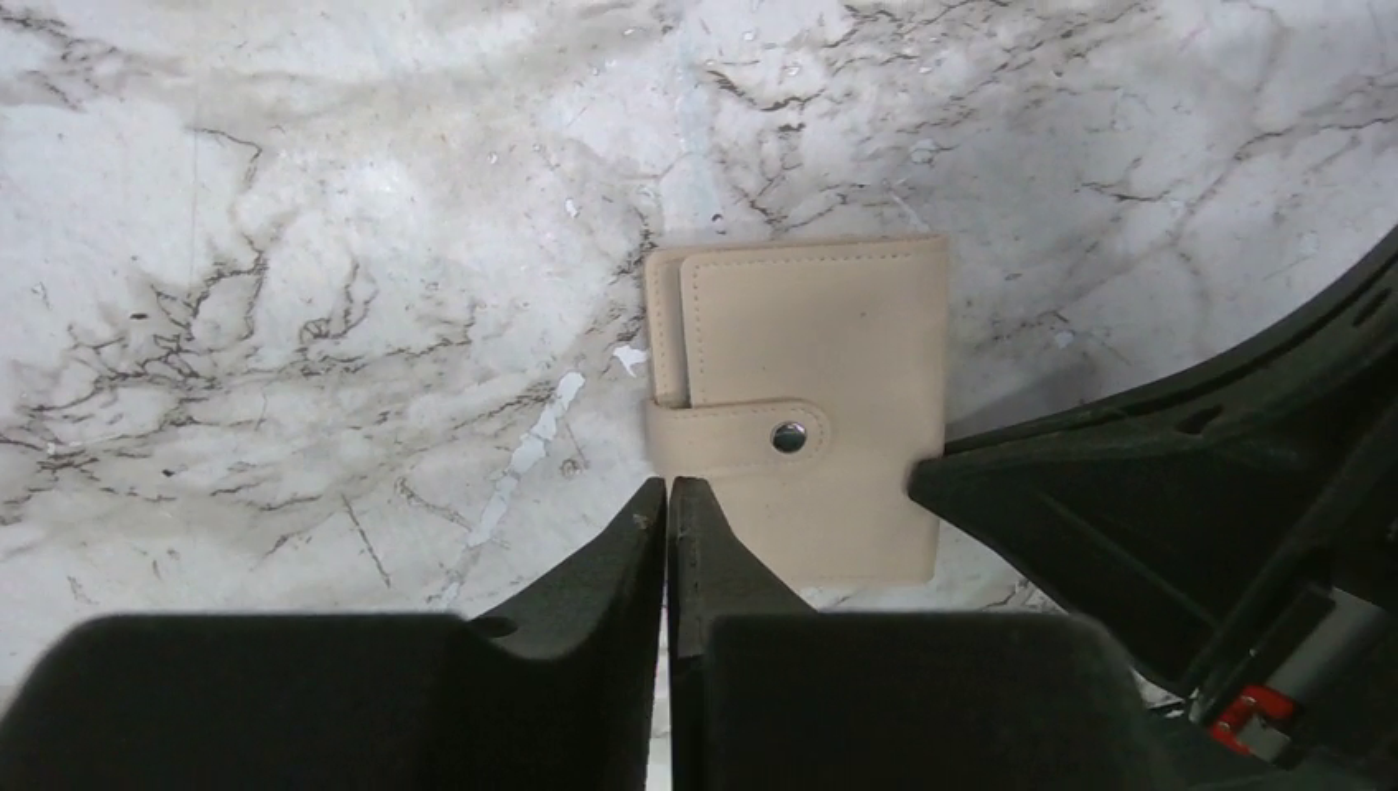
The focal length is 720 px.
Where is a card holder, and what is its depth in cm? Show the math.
Position in the image: (798, 328)
Edges: (647, 411), (942, 411)
Size in pixels = 942 - 647 = 295 px
Actual size ≈ 8.4 cm
Depth = focal length · actual size / size in pixels = 720 · 8.4 / 295 = 20.5 cm
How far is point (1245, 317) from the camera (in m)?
0.225
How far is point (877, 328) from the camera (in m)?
0.197
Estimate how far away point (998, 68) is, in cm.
19.5
